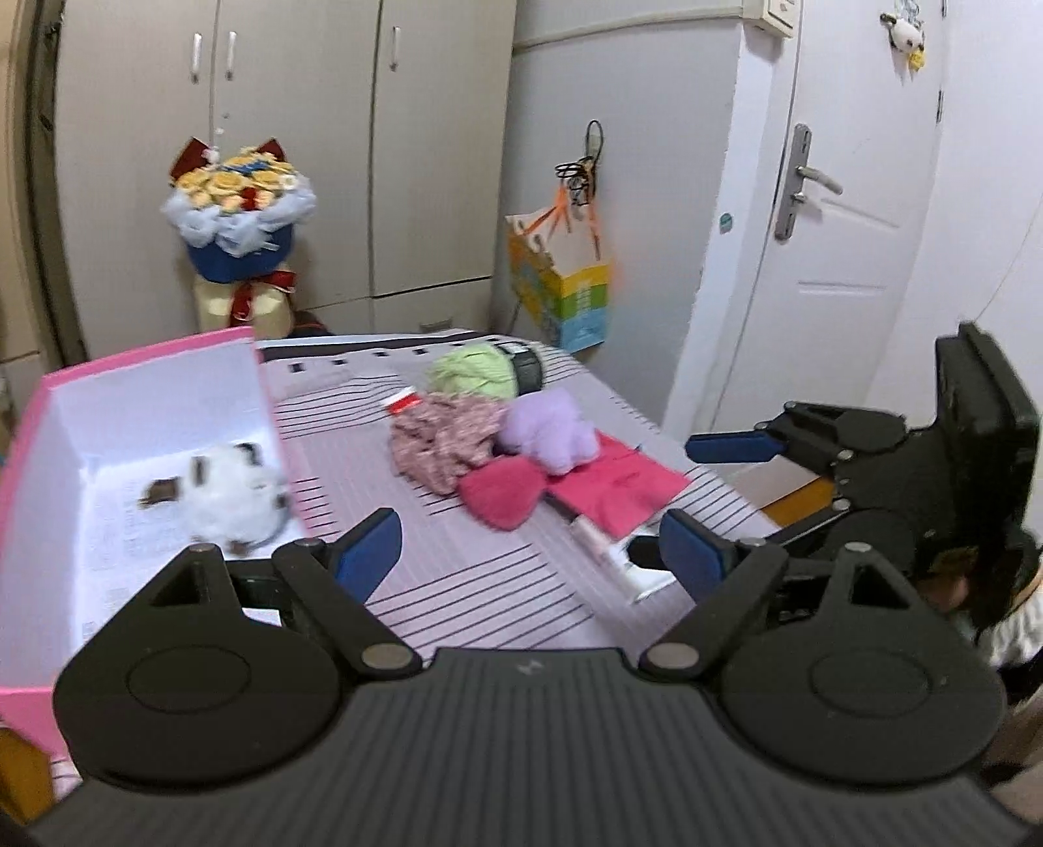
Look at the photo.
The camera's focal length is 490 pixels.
(1) To reach the pink box at <114, 425>, which way would the pink card need to slide across the image, right or left?
Solution: left
(2) For a robot that picked up the purple plush, which way would it carry it to reach the pink box at <114, 425>, left or right in the frame?
Solution: left
(3) Is the purple plush narrower than 0.04 metres or not? Reply YES or NO.
Solution: NO
